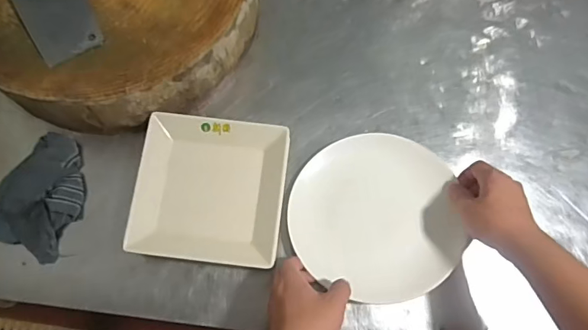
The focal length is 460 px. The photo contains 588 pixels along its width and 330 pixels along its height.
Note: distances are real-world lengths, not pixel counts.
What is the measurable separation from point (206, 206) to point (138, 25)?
251mm

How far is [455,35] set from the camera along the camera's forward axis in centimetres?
72.0

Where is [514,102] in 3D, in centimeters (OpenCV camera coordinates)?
(32.7, -9.2, 69.3)

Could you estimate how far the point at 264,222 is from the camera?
0.587m

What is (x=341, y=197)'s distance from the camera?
2.063 ft

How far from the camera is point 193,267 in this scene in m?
0.602

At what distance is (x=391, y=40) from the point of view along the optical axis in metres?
0.716

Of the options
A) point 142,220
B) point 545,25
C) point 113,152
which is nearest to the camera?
point 142,220

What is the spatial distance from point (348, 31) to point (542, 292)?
0.454m

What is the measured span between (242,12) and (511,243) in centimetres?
42.9

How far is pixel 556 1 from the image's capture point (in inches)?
29.20

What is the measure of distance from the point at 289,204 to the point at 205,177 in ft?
0.390

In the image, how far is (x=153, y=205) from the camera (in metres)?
0.593

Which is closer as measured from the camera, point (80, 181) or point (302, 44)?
point (80, 181)

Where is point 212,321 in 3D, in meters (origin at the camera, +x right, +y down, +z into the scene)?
(-0.105, 0.203, 0.594)

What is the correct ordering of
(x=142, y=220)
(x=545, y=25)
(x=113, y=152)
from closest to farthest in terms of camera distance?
(x=142, y=220)
(x=113, y=152)
(x=545, y=25)

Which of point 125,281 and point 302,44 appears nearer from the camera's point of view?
point 125,281

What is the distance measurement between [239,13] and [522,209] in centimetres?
41.7

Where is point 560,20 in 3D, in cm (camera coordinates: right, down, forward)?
(41.5, -22.5, 73.3)

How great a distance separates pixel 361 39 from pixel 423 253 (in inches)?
13.33

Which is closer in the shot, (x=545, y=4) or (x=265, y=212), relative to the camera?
(x=265, y=212)

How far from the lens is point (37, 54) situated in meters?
0.578

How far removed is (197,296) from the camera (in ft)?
1.960
